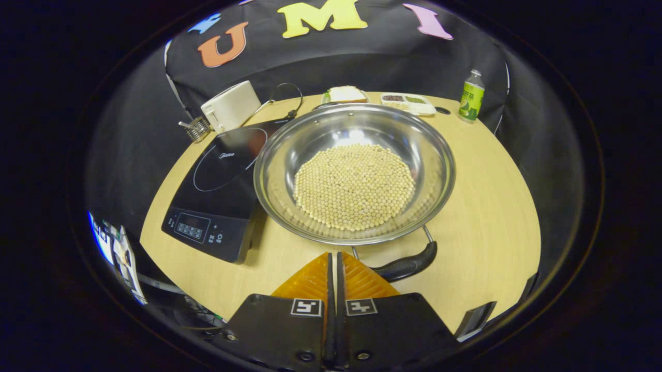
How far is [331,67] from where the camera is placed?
0.53 metres

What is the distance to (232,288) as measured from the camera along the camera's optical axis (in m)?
0.18

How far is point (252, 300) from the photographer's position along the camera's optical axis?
61 millimetres

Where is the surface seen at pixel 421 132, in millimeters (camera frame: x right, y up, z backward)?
(154, 112, -242)

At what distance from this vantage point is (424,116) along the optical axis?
37.6cm

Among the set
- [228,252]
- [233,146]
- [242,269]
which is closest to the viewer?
[228,252]

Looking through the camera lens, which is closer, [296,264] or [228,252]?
[228,252]

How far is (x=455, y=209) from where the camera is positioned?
206mm

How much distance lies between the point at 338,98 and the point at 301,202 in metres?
0.39

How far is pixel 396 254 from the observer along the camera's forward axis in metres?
0.19

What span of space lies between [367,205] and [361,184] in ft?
0.14

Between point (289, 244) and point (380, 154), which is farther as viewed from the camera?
point (380, 154)

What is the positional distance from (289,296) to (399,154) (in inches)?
11.30

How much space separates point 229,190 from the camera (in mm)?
238

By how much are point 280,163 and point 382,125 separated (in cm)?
20.7

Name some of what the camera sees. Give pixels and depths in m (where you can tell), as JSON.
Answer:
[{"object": "small wire coil", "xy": [197, 129]}, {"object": "white toaster", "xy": [230, 105], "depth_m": 0.409}, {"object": "small tray", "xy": [405, 102], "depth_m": 0.414}, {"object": "wide steel pot", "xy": [435, 154], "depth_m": 0.220}, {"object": "black induction cooktop", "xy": [217, 175], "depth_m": 0.267}, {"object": "wooden table", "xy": [491, 206]}]

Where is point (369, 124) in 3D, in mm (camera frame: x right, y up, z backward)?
(73, 146, -300)

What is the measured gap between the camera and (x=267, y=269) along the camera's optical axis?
0.675ft
